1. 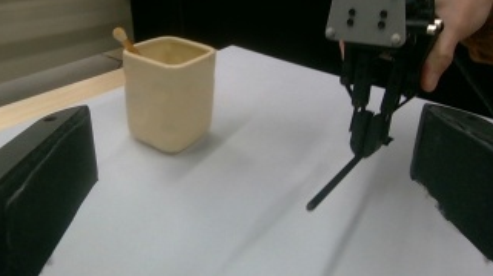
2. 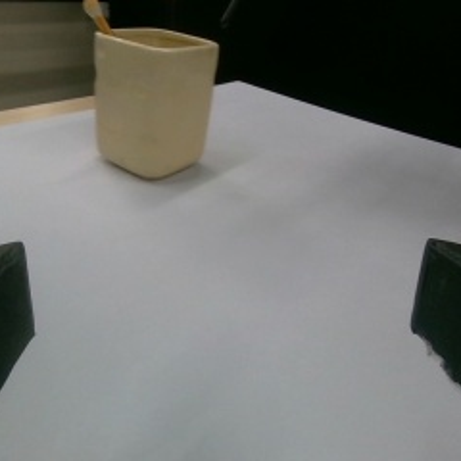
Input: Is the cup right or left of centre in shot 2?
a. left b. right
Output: a. left
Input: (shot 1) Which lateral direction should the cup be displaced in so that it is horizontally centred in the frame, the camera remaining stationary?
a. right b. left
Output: a. right
